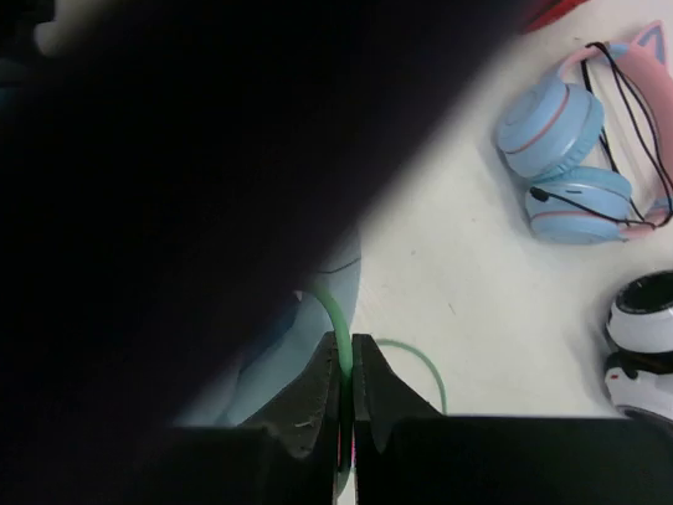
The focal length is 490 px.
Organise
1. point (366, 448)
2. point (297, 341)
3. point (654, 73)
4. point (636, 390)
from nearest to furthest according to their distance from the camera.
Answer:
point (366, 448) < point (297, 341) < point (636, 390) < point (654, 73)

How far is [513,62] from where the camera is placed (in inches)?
17.24

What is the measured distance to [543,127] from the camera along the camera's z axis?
0.371m

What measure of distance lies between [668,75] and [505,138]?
0.192m

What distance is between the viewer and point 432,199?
42.4cm

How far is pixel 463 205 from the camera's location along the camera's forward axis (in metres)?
0.430

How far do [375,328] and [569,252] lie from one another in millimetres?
203

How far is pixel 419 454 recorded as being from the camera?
0.038m

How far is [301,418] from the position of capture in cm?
8.3

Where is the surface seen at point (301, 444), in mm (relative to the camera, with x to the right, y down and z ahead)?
(-5, 28, 69)

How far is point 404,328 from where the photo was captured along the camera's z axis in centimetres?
42.1

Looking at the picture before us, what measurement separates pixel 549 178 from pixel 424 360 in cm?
18.5

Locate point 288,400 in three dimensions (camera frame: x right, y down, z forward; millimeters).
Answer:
(-9, 28, 93)

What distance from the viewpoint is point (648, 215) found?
1.488ft

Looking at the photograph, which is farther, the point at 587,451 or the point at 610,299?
the point at 610,299

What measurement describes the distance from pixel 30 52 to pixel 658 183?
0.533m

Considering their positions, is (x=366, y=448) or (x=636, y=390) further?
(x=636, y=390)

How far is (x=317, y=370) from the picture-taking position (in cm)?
11.1

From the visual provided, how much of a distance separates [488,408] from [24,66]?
1.444ft

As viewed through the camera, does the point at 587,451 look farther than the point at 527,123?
No

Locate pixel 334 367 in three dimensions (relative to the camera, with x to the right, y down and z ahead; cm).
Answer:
(0.0, 2.8, 11.6)

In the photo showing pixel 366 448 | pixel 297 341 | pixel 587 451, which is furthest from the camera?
pixel 297 341

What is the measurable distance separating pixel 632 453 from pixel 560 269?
0.466m
